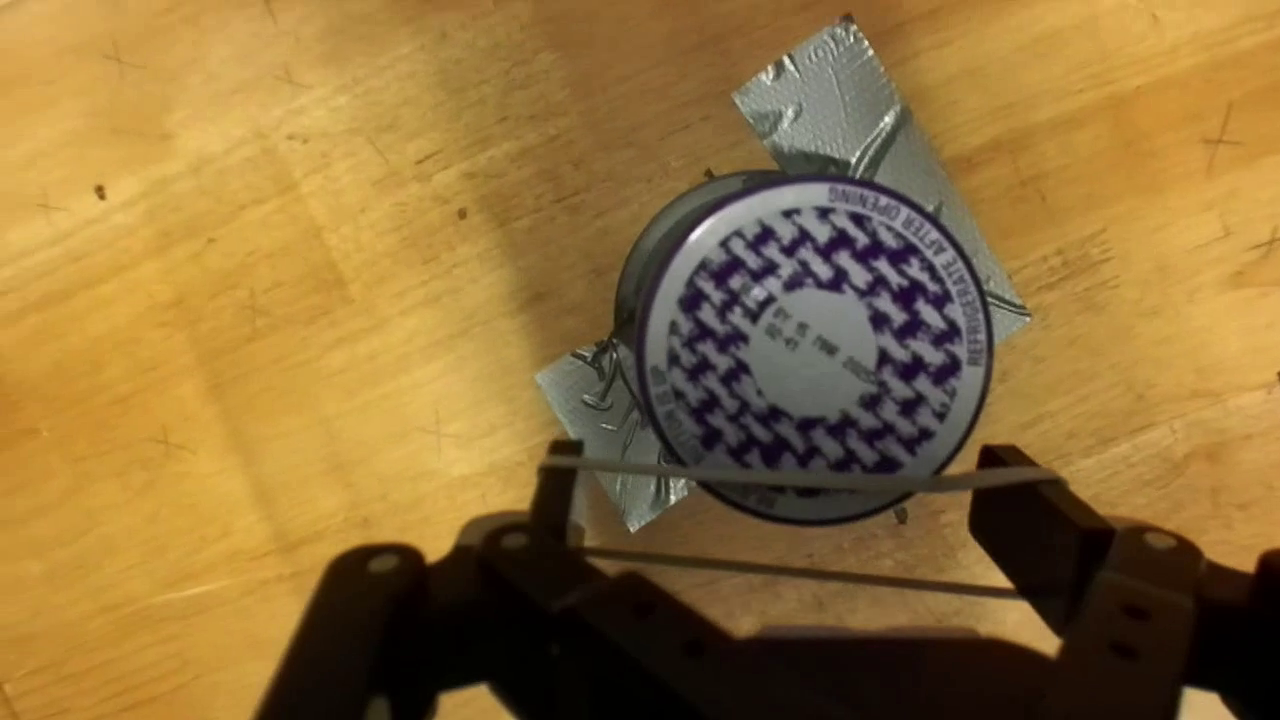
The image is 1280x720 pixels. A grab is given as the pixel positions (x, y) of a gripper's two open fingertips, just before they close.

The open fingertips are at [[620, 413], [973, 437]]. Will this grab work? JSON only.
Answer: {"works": true}

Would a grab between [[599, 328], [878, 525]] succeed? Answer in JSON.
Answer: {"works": true}

